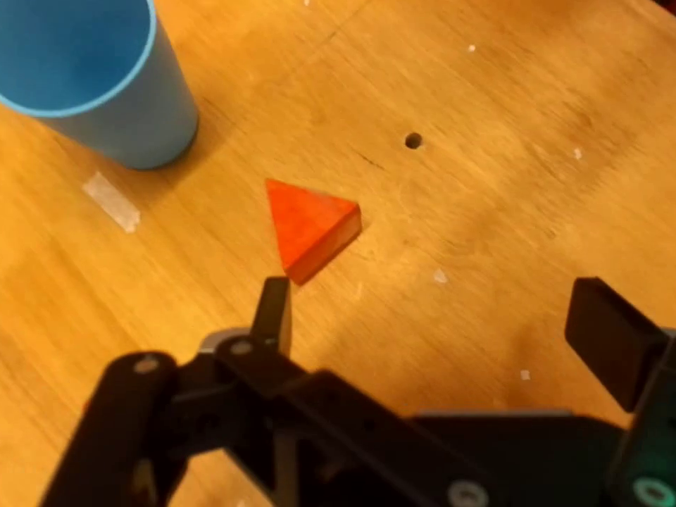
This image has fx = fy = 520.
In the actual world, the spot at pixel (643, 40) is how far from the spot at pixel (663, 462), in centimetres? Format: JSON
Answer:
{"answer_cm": 29.1}
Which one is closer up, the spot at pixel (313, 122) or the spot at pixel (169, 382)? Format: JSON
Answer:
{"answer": "spot at pixel (169, 382)"}
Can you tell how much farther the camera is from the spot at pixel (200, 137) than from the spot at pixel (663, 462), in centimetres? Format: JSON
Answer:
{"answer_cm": 22.2}
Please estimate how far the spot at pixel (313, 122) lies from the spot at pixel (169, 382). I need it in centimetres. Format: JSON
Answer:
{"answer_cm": 21.5}
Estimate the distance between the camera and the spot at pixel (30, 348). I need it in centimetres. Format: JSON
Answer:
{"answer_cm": 27.3}
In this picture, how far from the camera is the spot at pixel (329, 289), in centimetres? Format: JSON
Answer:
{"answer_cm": 26.9}
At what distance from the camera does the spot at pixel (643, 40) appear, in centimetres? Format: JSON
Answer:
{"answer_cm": 28.9}
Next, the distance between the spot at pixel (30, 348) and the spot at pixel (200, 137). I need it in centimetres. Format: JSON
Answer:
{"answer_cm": 14.4}
